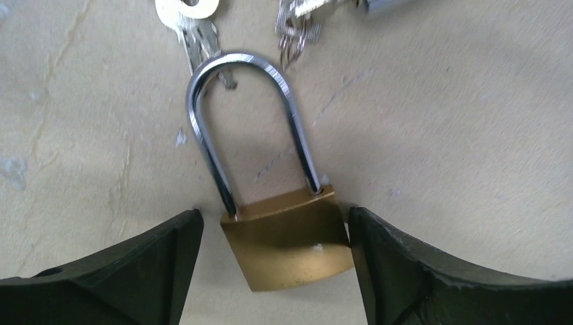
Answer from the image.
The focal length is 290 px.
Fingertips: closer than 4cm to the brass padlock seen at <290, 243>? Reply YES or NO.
YES.
